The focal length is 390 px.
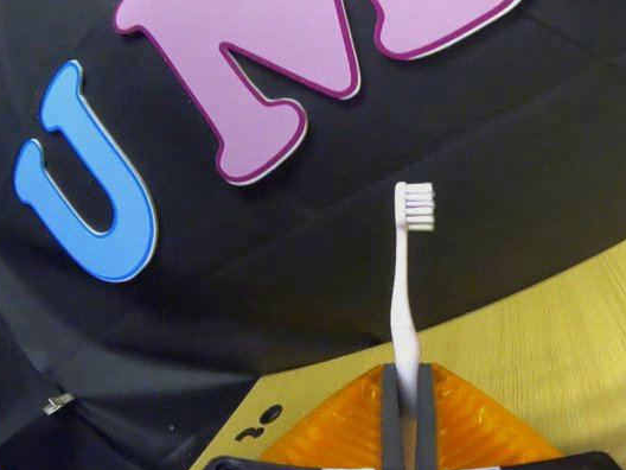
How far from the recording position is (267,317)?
53.5 centimetres

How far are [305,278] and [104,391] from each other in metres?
0.677

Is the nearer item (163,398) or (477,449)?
(477,449)

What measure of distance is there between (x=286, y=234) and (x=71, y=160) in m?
0.339

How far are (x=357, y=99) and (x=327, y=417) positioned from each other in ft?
0.985

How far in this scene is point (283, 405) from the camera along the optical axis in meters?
0.571

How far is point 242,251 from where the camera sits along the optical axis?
464mm

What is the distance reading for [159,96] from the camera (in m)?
0.373

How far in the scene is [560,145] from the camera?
293 millimetres

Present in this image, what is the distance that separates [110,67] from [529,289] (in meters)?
0.596

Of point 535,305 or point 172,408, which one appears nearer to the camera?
point 535,305

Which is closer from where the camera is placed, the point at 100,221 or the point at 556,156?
the point at 556,156

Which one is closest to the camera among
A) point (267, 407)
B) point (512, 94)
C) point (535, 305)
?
point (512, 94)

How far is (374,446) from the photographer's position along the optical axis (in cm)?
8.4

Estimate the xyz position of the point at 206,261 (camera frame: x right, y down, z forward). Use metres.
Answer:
(-0.141, 0.041, 0.491)

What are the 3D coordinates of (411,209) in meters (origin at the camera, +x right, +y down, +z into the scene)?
(0.042, -0.012, 0.158)

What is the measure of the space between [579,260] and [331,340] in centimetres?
35.9

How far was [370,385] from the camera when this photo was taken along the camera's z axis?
12.3 centimetres

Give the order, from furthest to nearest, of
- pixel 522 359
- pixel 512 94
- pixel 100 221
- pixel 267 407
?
pixel 267 407
pixel 100 221
pixel 522 359
pixel 512 94

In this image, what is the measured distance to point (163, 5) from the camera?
31.5cm

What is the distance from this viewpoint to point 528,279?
1.299 feet

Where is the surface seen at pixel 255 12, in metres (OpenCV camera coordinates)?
(-0.066, -0.230, 0.299)

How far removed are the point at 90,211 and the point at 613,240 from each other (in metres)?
0.690
